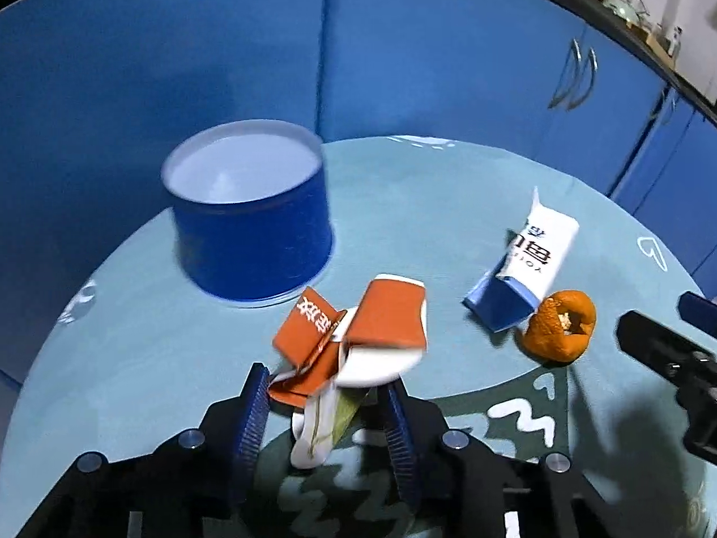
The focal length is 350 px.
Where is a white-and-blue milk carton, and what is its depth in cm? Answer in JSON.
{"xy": [530, 267], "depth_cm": 13.8}
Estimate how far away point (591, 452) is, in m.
0.117
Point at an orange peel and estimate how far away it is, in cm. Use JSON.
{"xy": [560, 327], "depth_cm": 13.1}
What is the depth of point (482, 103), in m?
0.293
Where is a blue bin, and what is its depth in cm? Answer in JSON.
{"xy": [249, 216], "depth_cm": 12.3}
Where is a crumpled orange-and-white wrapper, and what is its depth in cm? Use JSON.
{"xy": [357, 336], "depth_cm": 9.9}
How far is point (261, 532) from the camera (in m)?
0.101
